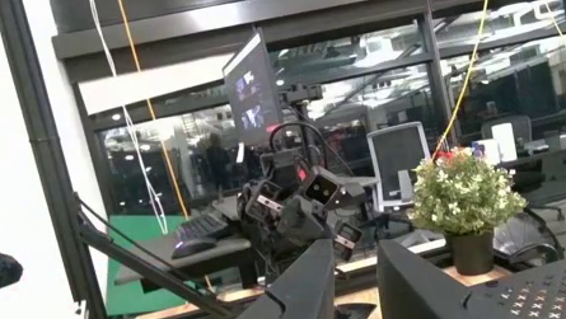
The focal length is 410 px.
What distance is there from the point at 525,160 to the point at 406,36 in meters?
1.851

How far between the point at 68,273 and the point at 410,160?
2939mm

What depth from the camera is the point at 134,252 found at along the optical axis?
0.783m

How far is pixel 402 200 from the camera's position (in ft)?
10.987

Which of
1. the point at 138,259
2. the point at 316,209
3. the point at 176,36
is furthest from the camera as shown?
the point at 176,36

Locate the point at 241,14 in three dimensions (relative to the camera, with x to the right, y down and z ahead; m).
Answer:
(-0.329, -1.176, 3.487)

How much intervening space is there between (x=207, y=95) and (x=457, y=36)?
7.585ft

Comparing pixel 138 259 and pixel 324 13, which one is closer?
pixel 138 259

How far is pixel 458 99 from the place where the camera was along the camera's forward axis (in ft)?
12.134

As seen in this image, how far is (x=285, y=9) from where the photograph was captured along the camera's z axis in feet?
11.494

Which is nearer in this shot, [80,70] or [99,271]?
[99,271]

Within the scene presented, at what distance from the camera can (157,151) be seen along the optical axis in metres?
3.599

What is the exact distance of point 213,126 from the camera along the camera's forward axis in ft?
11.777

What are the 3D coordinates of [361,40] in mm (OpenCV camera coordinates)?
(720, -1074, 3741)

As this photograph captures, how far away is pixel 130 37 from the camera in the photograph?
3435 millimetres

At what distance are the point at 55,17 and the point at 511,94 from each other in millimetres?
3954

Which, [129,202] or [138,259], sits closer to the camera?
[138,259]

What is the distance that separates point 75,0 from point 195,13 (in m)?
0.903

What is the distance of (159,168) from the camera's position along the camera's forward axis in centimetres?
360.0

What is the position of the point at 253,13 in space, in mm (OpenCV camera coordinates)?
(-227, -1193, 3495)

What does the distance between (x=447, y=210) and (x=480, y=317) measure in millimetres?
628

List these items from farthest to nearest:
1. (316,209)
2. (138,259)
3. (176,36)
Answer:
(176,36) → (138,259) → (316,209)

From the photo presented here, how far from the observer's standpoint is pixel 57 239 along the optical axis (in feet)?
2.407
